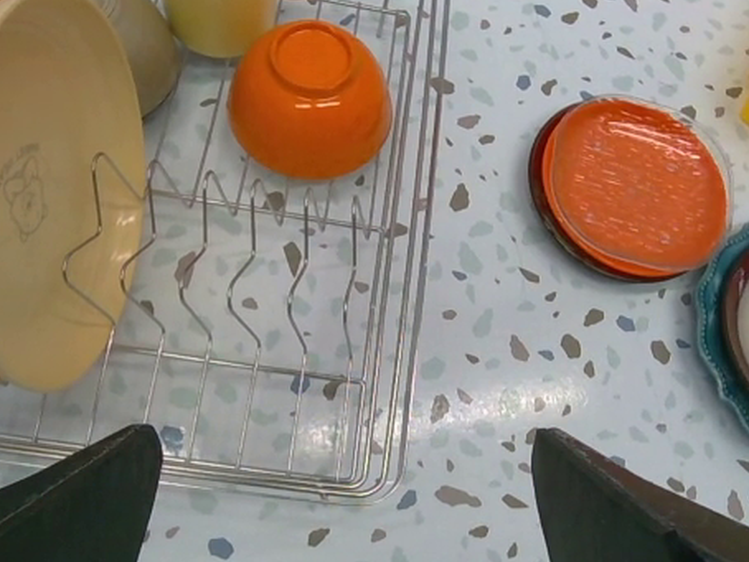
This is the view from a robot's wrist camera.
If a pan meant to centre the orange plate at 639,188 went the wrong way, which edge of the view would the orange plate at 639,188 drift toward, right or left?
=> Right.
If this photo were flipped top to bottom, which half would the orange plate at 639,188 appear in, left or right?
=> Right.
